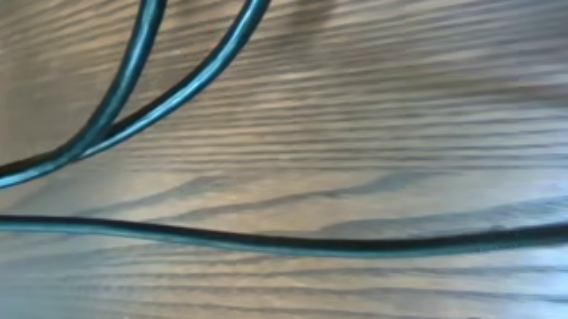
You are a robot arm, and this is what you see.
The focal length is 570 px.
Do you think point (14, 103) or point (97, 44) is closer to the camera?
Point (97, 44)
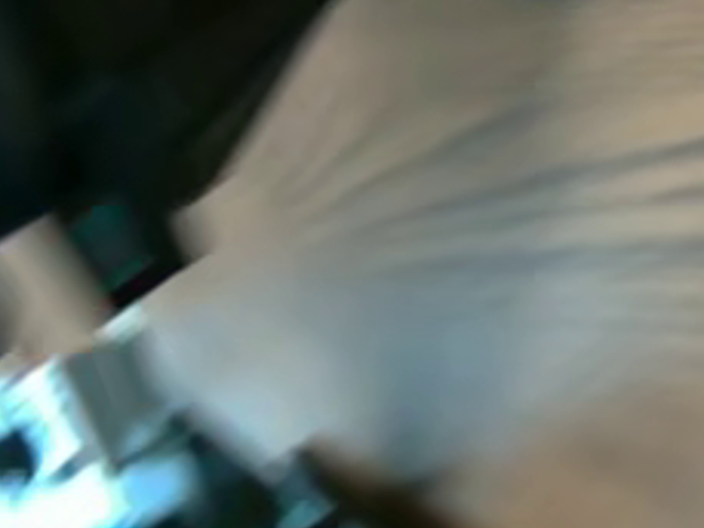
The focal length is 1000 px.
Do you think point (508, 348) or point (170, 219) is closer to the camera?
Point (170, 219)
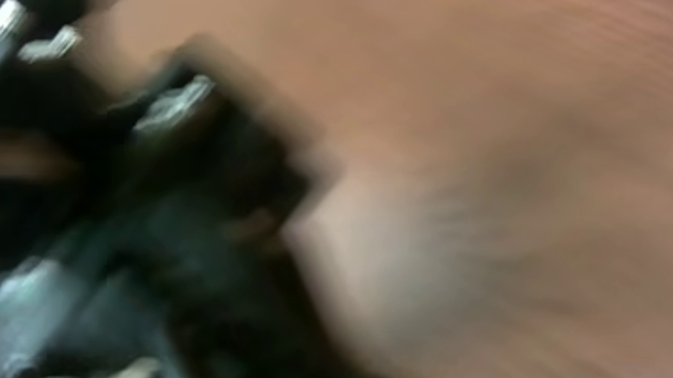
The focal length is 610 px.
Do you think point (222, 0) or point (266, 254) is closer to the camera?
Point (266, 254)
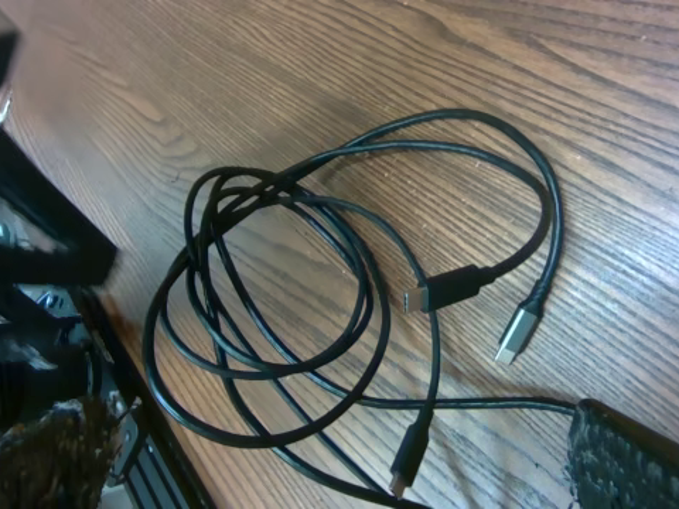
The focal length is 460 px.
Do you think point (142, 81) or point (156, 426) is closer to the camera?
Point (156, 426)
